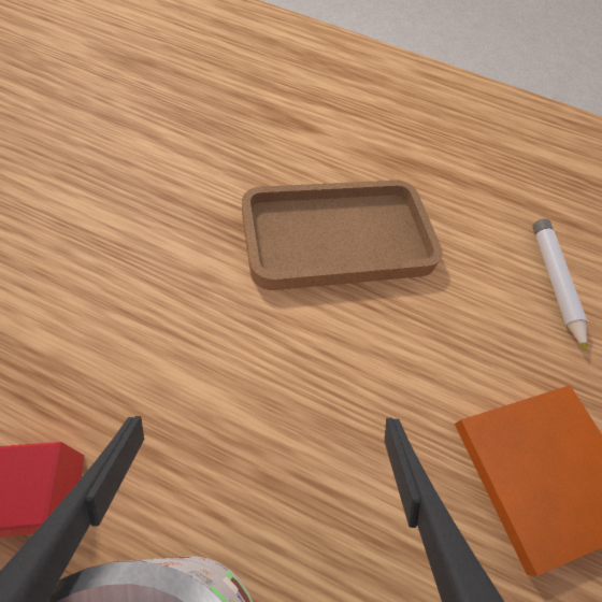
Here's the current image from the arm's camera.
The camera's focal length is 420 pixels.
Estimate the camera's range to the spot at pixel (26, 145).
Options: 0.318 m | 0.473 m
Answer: 0.318 m
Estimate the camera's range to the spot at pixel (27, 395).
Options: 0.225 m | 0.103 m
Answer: 0.225 m
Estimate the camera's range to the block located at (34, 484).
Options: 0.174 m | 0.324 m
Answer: 0.174 m
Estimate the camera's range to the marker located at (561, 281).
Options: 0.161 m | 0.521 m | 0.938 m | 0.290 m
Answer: 0.290 m
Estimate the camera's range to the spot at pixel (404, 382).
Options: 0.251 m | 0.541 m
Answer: 0.251 m
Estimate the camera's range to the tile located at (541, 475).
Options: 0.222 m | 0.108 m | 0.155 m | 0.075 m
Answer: 0.222 m
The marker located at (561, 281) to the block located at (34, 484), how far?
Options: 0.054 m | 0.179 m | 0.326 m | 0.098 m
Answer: 0.326 m
